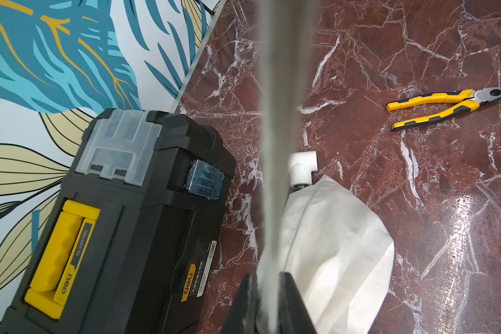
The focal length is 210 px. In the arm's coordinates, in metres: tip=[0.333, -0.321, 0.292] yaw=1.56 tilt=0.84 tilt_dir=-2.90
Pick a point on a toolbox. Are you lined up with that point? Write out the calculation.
Toolbox: pixel (112, 290)
Going straight down, the gripper lands at: (313, 250)
Error right in the picture ≈ -0.211 m
Error up in the picture ≈ -0.033 m
Picture right, in the arm's axes = (cos(yaw), sin(yaw)) = (cos(1.56), sin(1.56)) = (0.011, 1.000)
Picture up, in the arm's axes = (-sin(yaw), cos(yaw)) = (-1.000, 0.011)
Move = error right * picture right + error up * picture up = -0.211 * (0.011, 1.000) + (-0.033) * (-1.000, 0.011) = (0.031, -0.211) m
New position = tip + move = (0.333, -0.321) + (0.031, -0.211) = (0.364, -0.532) m
Distance to move = sqrt(0.031^2 + (-0.211)^2) = 0.213 m
Lined up (within 0.02 m)? 0.213 >= 0.02, so no
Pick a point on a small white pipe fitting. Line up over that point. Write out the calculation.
Small white pipe fitting: pixel (303, 161)
Going straight down, the gripper lands at: (313, 250)
Error right in the picture ≈ -0.004 m
Error up in the picture ≈ 0.137 m
Picture right, in the arm's axes = (cos(yaw), sin(yaw)) = (cos(1.56), sin(1.56)) = (0.011, 1.000)
Picture up, in the arm's axes = (-sin(yaw), cos(yaw)) = (-1.000, 0.011)
Move = error right * picture right + error up * picture up = -0.004 * (0.011, 1.000) + 0.137 * (-1.000, 0.011) = (-0.137, -0.002) m
New position = tip + move = (0.333, -0.321) + (-0.137, -0.002) = (0.196, -0.323) m
Distance to move = sqrt((-0.137)^2 + (-0.002)^2) = 0.137 m
Lined up before the move (within 0.02 m)? 0.137 >= 0.02, so no
